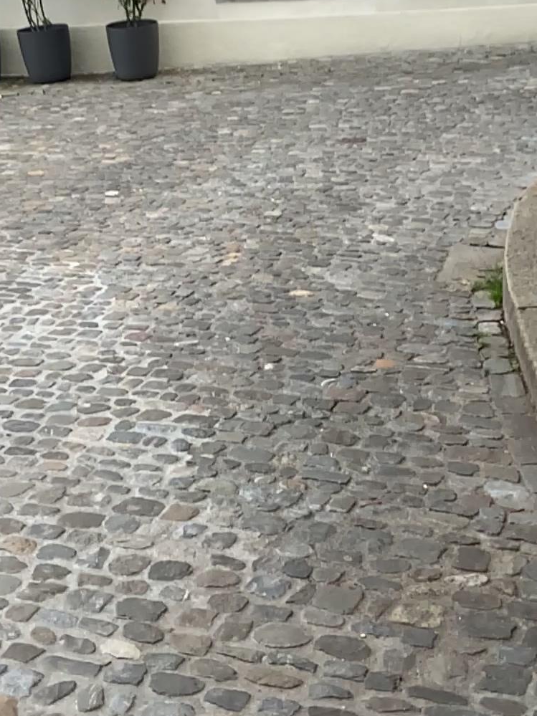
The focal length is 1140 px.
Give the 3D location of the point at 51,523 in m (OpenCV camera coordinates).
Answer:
(-0.58, 0.44, 3.08)

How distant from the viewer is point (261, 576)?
276cm

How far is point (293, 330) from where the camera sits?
4.39m

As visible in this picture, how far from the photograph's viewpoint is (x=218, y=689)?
7.75ft

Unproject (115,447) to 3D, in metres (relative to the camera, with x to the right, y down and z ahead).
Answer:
(-0.47, 0.27, 3.50)

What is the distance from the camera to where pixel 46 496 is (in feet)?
10.6

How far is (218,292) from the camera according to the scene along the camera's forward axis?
4868 mm

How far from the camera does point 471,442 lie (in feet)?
11.0

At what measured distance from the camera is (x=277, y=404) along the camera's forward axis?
372cm

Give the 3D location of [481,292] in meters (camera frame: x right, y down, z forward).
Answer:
(0.88, -0.27, 4.72)

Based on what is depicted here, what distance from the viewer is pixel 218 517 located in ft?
10.0

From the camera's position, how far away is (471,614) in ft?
8.34
